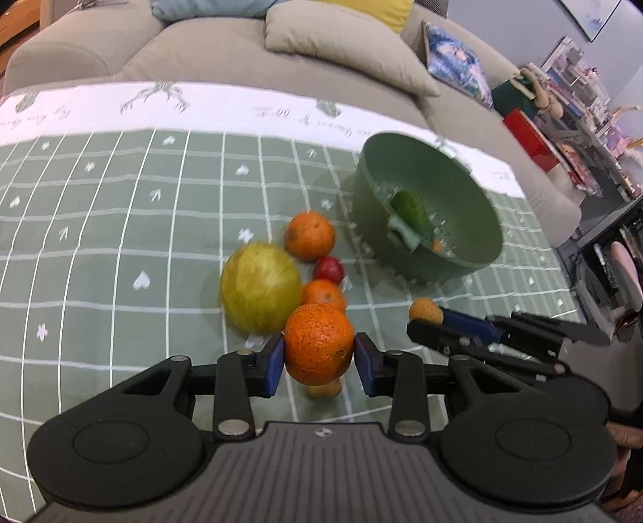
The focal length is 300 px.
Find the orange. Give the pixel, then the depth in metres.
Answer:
(318, 343), 0.135 metres

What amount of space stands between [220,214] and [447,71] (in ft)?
3.32

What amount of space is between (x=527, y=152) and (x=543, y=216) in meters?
0.26

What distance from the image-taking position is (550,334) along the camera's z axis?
0.514 ft

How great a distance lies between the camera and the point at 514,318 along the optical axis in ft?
0.64

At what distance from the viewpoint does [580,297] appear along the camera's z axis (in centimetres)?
133.0

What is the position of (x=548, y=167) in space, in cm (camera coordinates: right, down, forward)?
(93.4, -42.2, 93.0)

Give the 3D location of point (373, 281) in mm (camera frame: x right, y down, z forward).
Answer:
(52, 12, 309)

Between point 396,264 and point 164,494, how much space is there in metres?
0.28

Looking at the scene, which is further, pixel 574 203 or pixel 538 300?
pixel 574 203

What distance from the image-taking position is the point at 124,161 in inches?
10.76

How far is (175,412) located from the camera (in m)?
0.06

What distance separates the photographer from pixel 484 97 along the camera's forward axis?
905 mm

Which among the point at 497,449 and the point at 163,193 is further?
the point at 163,193

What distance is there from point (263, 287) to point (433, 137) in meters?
0.56

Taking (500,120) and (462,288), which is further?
(500,120)

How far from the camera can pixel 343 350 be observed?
137 millimetres

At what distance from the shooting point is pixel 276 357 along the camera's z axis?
119 millimetres
